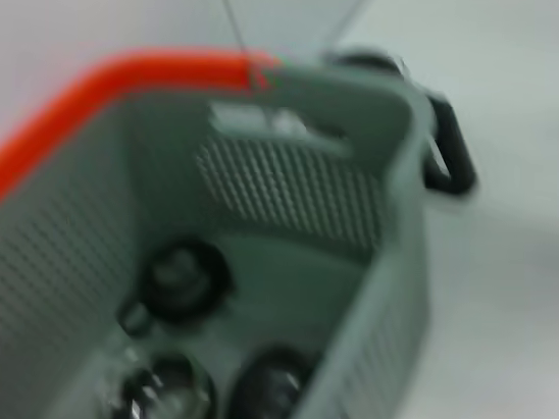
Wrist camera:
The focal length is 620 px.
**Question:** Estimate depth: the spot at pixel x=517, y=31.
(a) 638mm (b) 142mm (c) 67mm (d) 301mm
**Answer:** (a) 638mm

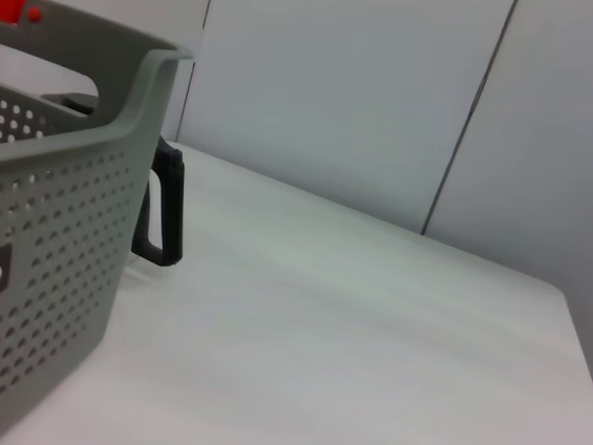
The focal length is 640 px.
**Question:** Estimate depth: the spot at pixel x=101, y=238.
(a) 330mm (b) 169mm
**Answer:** (a) 330mm

